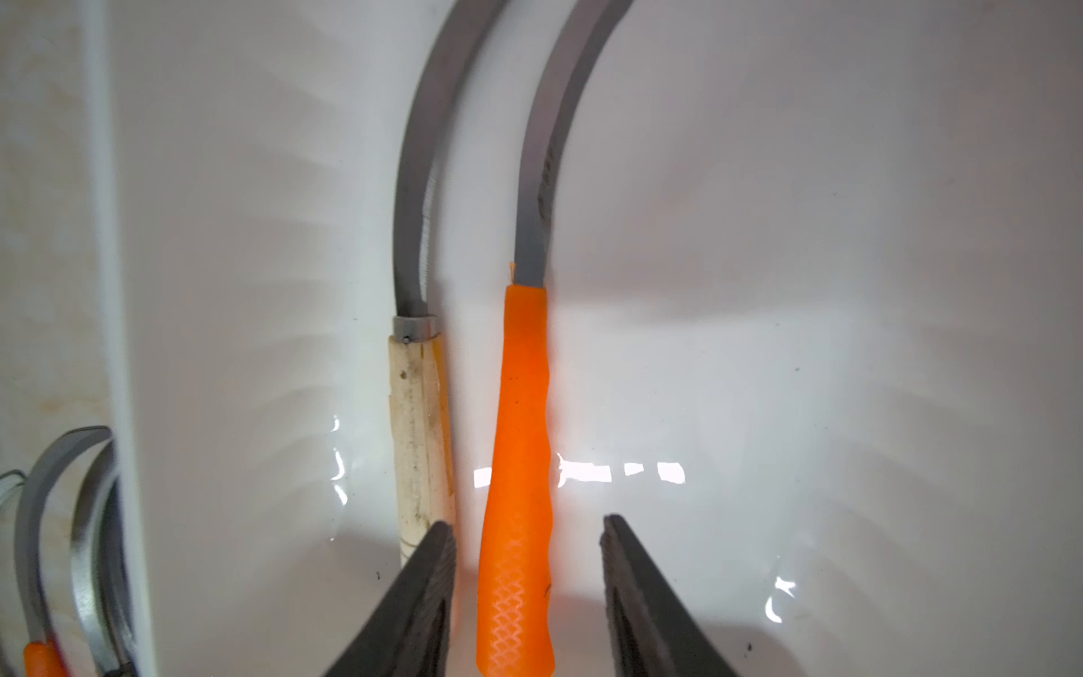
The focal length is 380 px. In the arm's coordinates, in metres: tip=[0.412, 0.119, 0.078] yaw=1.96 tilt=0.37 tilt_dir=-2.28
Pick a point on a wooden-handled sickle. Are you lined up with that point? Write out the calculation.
Wooden-handled sickle: at (418, 422)
Where the gripper would land: (555, 452)
Error right in the image ~ -0.052 m
Error up in the image ~ 0.010 m
Image right, in the arm's axes = (cos(yaw), sin(yaw)) = (cos(1.96), sin(1.96)) = (-0.379, 0.925)
Image up, in the arm's axes = (-sin(yaw), cos(yaw)) = (-0.925, -0.379)
Move = error right * image right + error up * image up = -0.052 * (-0.379, 0.925) + 0.010 * (-0.925, -0.379) = (0.010, -0.052) m
New position = tip + move = (0.412, 0.119) + (0.010, -0.052) = (0.422, 0.067) m
Distance to move = sqrt(0.010**2 + (-0.052)**2) = 0.053 m
Lined up (within 0.02 m)? 0.053 >= 0.02, so no
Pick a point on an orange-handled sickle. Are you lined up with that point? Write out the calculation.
Orange-handled sickle: at (519, 469)
Where the gripper would land: (555, 452)
Error right in the image ~ -0.012 m
Error up in the image ~ -0.003 m
Image right, in the arm's axes = (cos(yaw), sin(yaw)) = (cos(1.96), sin(1.96)) = (-0.379, 0.925)
Image up, in the arm's axes = (-sin(yaw), cos(yaw)) = (-0.925, -0.379)
Move = error right * image right + error up * image up = -0.012 * (-0.379, 0.925) + (-0.003) * (-0.925, -0.379) = (0.007, -0.010) m
New position = tip + move = (0.412, 0.119) + (0.007, -0.010) = (0.419, 0.109) m
Distance to move = sqrt(0.007**2 + (-0.010)**2) = 0.012 m
Lined up (within 0.02 m)? 0.012 < 0.02, so yes
